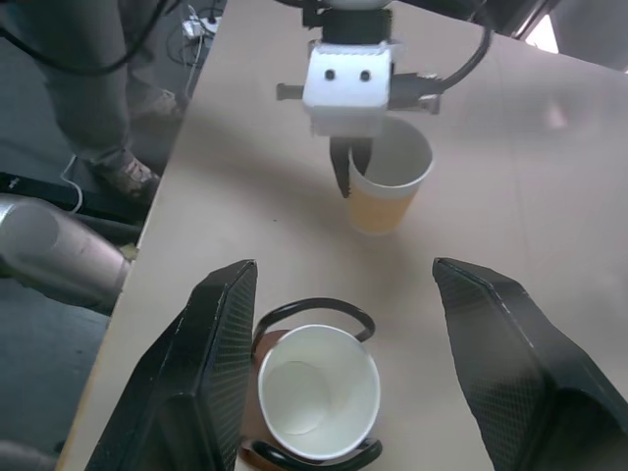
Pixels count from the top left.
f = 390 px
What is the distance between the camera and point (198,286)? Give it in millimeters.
The depth is 79 millimeters.
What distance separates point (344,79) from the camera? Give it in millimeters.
Somewhere near 199 millimeters.
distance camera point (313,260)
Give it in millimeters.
Roughly 359 millimeters from the viewpoint.
